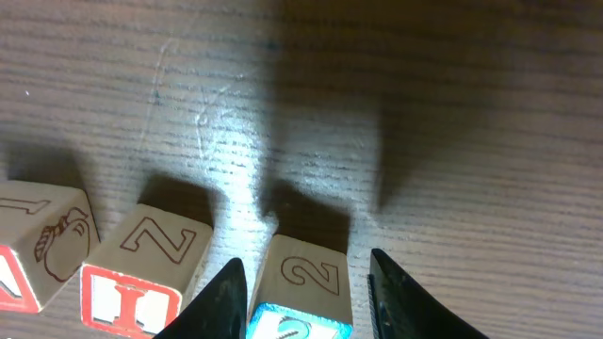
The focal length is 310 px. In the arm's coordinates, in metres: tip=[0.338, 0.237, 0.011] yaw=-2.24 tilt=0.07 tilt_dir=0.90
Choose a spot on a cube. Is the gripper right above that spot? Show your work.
Cube: pixel (138, 268)
Where the gripper would land: (297, 280)
Offset right in the image ≈ -0.046 m
Offset up in the image ≈ 0.008 m
Image right, in the arm's axes = (cos(yaw), sin(yaw)) = (cos(-2.24), sin(-2.24)) = (-0.620, -0.784)
Image up, in the arm's axes = (-sin(yaw), cos(yaw)) = (0.784, -0.620)
Move = offset right × image right + offset up × image up = -0.046 × (-0.620, -0.784) + 0.008 × (0.784, -0.620) = (0.035, 0.031) m
Goal = tip + move = (0.338, 0.237) + (0.035, 0.031) = (0.373, 0.268) m
Distance to move = √(0.035² + 0.031²) = 0.047 m
Lined up (within 0.02 m)? 0.047 ≥ 0.02, so no
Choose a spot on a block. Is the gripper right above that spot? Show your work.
Block: pixel (49, 235)
Where the gripper would land: (297, 280)
Offset right in the image ≈ -0.078 m
Offset up in the image ≈ 0.012 m
Image right, in the arm's axes = (cos(yaw), sin(yaw)) = (cos(-2.24), sin(-2.24)) = (-0.620, -0.784)
Image up, in the arm's axes = (-sin(yaw), cos(yaw)) = (0.784, -0.620)
Move = offset right × image right + offset up × image up = -0.078 × (-0.620, -0.784) + 0.012 × (0.784, -0.620) = (0.058, 0.054) m
Goal = tip + move = (0.338, 0.237) + (0.058, 0.054) = (0.396, 0.291) m
Distance to move = √(0.058² + 0.054²) = 0.079 m
Lined up (within 0.02 m)? 0.079 ≥ 0.02, so no
